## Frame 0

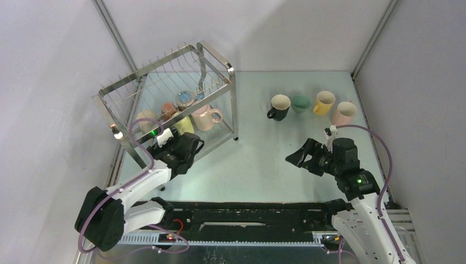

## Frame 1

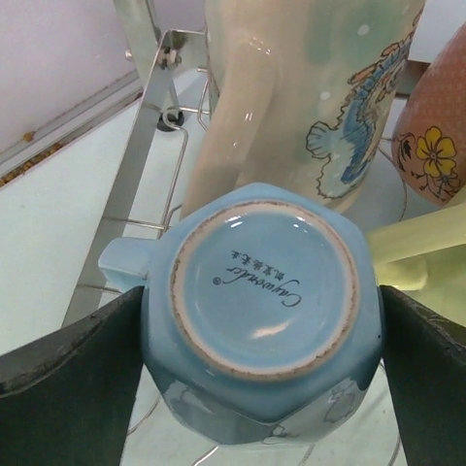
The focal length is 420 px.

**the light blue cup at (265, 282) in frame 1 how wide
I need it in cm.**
6.2 cm

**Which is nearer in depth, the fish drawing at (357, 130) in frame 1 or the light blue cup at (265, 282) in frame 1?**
the light blue cup

